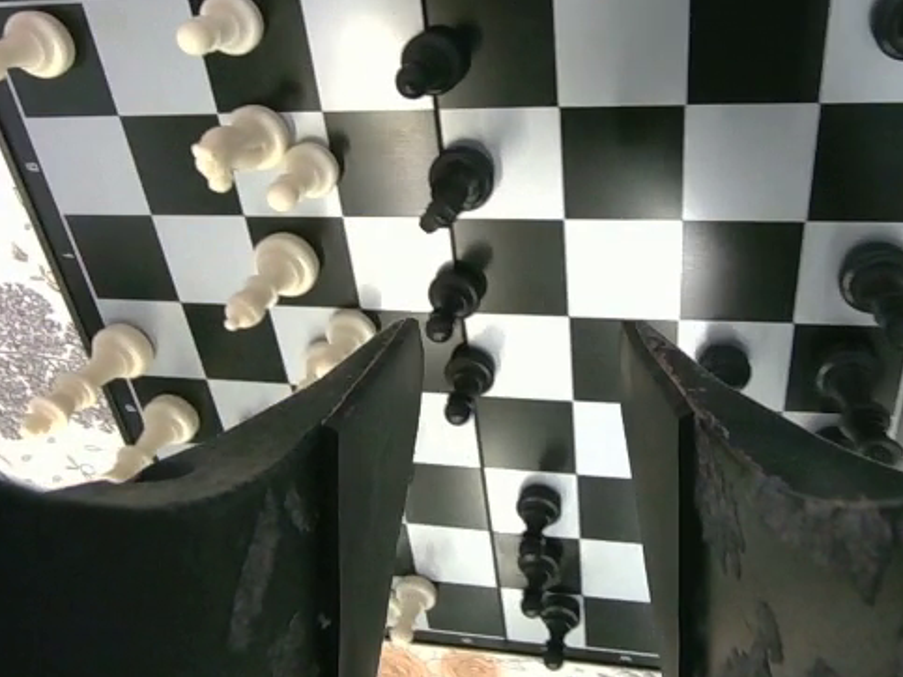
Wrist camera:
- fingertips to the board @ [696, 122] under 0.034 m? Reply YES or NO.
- NO
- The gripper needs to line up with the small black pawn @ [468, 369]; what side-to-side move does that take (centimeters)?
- 1.5 cm left
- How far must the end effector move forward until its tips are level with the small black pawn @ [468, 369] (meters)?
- 0.034 m
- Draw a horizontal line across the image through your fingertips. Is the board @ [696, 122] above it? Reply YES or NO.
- YES
